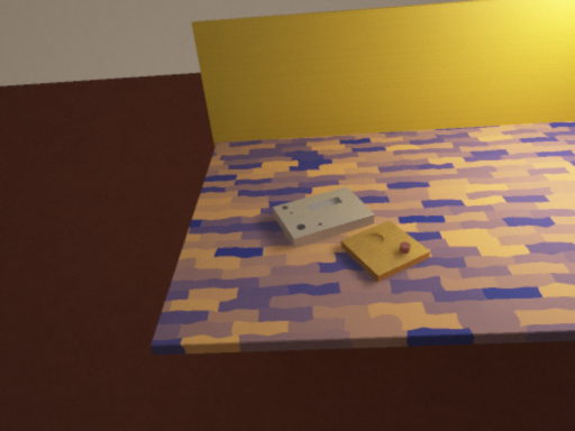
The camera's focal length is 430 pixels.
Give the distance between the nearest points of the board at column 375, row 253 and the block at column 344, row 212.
0.028 m
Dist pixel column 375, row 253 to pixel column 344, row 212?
0.155 m
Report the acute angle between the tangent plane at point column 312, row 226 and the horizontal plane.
2°
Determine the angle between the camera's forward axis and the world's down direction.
54°
